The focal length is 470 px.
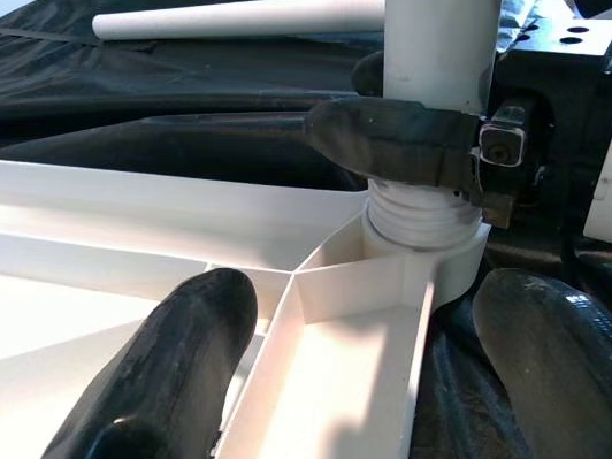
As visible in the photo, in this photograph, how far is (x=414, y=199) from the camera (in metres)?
0.163

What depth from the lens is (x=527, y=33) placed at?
0.445 feet

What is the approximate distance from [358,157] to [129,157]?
0.542 ft

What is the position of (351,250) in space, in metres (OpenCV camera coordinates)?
(0.019, 0.008, 0.189)

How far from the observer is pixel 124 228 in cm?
23.9

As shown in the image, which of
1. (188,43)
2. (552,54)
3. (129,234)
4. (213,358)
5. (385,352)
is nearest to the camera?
(213,358)

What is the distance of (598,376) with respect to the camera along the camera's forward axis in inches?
2.41

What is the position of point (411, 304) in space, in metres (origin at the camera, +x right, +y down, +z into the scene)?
(0.042, 0.029, 0.182)

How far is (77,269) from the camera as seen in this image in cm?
20.5

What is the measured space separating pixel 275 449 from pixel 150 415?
0.334 feet

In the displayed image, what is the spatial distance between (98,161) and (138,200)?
53 millimetres

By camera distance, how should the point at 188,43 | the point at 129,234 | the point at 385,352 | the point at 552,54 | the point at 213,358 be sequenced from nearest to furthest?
1. the point at 213,358
2. the point at 552,54
3. the point at 385,352
4. the point at 129,234
5. the point at 188,43

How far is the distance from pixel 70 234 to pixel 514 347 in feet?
0.724

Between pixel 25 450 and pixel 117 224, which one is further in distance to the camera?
pixel 117 224

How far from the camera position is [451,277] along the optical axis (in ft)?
0.597

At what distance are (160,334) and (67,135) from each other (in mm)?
256

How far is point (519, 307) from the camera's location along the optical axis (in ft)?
0.274

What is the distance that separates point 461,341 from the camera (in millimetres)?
180

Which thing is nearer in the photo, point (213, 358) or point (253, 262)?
point (213, 358)

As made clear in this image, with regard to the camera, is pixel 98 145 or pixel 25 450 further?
pixel 98 145

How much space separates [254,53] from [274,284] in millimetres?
304

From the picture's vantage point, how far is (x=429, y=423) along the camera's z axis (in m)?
0.158

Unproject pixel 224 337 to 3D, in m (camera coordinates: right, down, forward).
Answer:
(-0.014, 0.019, 0.084)
